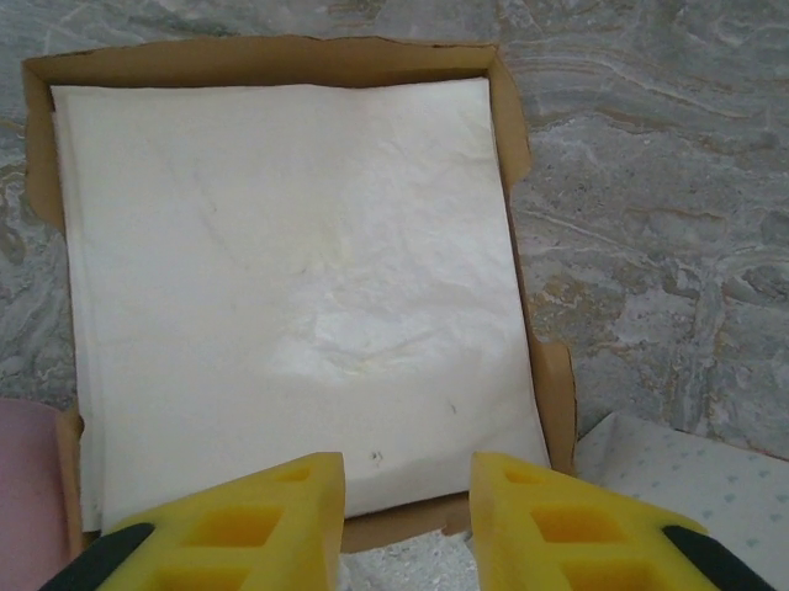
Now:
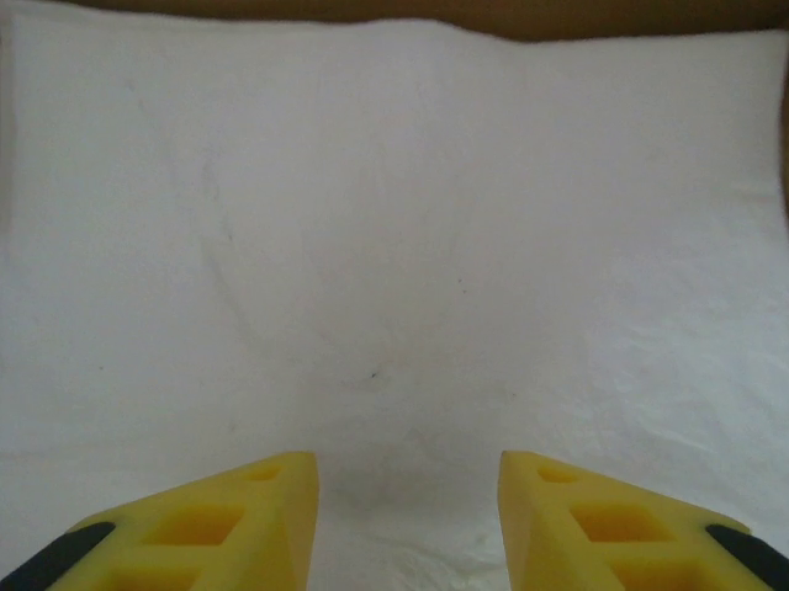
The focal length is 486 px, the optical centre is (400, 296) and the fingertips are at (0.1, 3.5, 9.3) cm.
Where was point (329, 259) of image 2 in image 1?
[272, 213]
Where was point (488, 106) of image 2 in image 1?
[345, 125]
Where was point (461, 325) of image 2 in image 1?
[345, 238]
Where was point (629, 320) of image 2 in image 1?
[427, 228]
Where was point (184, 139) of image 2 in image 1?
[178, 159]
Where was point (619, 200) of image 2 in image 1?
[417, 167]
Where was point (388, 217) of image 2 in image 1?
[300, 188]
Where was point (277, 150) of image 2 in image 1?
[234, 160]
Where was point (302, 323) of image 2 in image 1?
[262, 248]
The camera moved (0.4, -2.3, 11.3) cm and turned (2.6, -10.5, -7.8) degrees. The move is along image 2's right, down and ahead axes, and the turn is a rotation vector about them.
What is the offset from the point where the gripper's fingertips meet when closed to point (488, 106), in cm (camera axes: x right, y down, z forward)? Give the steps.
Match in image 1: (345, 125)
Lens distortion: small
With the camera's turn undone = (345, 125) rotated by (-2.6, 10.5, 7.8) degrees = (456, 150)
Disparity in y = 150 - 106 = 44 px
Pixels from centre = 150 - 296 = -146 px
Depth = (focal length * move down - pixels from centre * move ahead) / disparity = (486 * (-2.3) - (-146) * 11.3) / 44 = (-1117.8 - (-1649.8)) / 44 = 532 / 44 = 12.1 cm
Right of the camera = (x - centre x) * depth / focal length = (488 - 400) * 12.1 / 486 = 2.2 cm
Down from the camera = (y - centre y) * depth / focal length = (106 - 296) * 12.1 / 486 = -4.7 cm
From the fingertips = (right, down, depth) - fingertips = (2.2, -4.7, 12.1) - (0.1, 3.5, 9.3) = (2.1, -8.2, 2.8) cm
If I closed now, would that point be between the fingertips? no
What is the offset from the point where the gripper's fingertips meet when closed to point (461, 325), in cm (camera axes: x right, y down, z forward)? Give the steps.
Match in image 1: (345, 238)
Lens distortion: small
With the camera's turn undone = (345, 238) rotated by (-2.6, 10.5, 7.8) degrees = (441, 260)
Disparity in y = 260 - 325 = -65 px
Pixels from centre = 260 - 296 = -36 px
Depth = (focal length * move down - pixels from centre * move ahead) / disparity = (486 * (-2.3) - (-36) * 11.3) / (-65) = (-1117.8 - (-406.8)) / (-65) = -711 / (-65) = 10.9 cm
Right of the camera = (x - centre x) * depth / focal length = (461 - 400) * 10.9 / 486 = 1.4 cm
Down from the camera = (y - centre y) * depth / focal length = (325 - 296) * 10.9 / 486 = 0.7 cm
From the fingertips = (right, down, depth) - fingertips = (1.4, 0.7, 10.9) - (0.1, 3.5, 9.3) = (1.3, -2.8, 1.6) cm
If I closed now, would that point be between the fingertips? no
